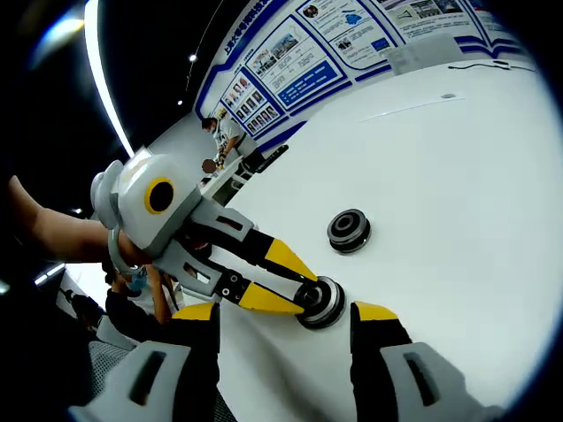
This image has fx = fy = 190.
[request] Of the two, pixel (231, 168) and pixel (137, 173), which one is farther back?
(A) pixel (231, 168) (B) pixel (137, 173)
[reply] A
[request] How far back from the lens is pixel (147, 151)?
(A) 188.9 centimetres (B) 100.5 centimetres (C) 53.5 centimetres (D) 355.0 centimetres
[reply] D
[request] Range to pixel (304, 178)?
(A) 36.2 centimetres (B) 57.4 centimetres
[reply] A
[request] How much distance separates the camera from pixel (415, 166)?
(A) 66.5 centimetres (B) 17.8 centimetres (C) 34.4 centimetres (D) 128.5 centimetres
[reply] B
